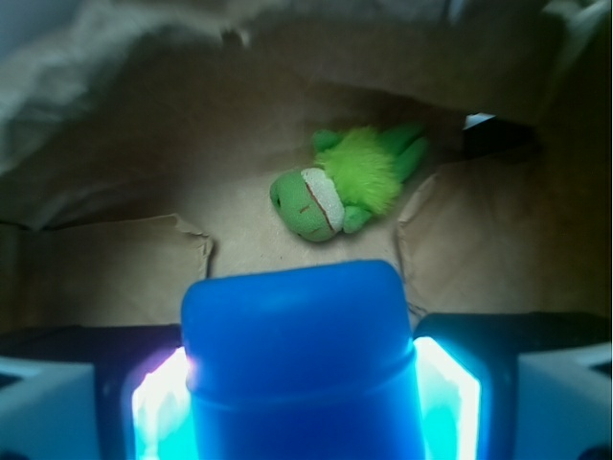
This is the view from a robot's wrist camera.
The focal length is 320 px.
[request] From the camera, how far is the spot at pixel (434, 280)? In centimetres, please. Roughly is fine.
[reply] The spot at pixel (434, 280) sits about 16 centimetres away.
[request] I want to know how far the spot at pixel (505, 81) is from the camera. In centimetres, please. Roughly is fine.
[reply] That's 10 centimetres.
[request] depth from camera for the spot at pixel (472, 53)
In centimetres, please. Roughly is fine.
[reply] I'd say 9 centimetres.
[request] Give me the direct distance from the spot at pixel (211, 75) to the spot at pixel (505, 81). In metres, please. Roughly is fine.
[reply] Looks like 0.11 metres.
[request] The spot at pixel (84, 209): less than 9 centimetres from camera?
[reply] no
